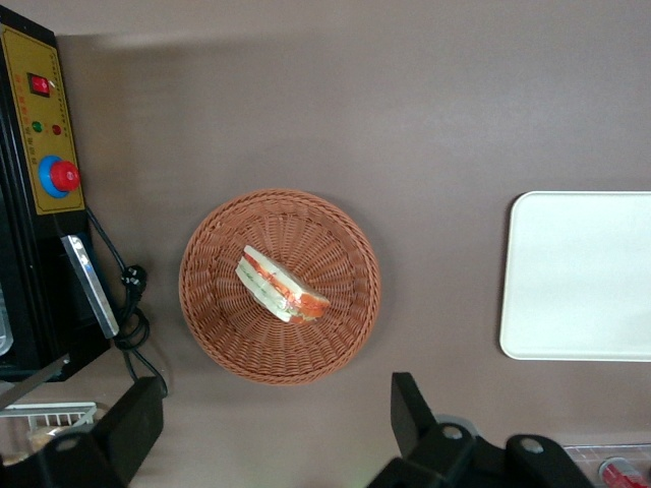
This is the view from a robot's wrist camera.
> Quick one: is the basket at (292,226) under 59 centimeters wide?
yes
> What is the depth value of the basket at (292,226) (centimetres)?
59.9 centimeters
